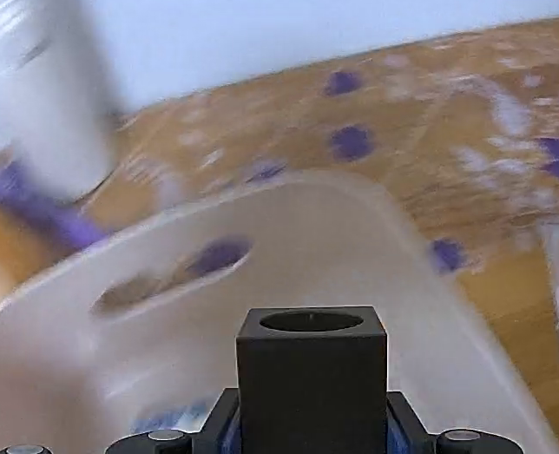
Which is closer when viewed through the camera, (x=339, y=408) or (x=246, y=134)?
(x=339, y=408)

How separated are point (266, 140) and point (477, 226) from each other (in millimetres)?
157

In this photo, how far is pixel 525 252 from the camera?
397mm

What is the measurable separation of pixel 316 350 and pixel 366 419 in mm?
17

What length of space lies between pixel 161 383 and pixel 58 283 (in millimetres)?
105

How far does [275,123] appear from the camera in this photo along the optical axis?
0.46 m

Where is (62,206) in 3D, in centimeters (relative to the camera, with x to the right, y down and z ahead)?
(-15.0, -1.6, 43.2)

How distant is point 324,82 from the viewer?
472mm

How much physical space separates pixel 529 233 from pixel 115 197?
0.923 feet

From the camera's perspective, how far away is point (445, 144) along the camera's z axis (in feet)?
1.45

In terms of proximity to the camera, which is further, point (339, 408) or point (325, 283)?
point (325, 283)

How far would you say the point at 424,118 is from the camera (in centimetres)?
45.3

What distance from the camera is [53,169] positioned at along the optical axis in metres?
0.41

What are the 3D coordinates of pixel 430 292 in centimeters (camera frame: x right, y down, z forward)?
(6.4, 2.7, 26.9)

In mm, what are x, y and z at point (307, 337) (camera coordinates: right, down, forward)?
(5, 21, 124)

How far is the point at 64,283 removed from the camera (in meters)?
0.29

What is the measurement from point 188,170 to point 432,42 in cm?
21.1

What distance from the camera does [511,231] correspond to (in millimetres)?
405

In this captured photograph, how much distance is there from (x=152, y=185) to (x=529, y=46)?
0.31m

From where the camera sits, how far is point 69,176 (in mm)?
416
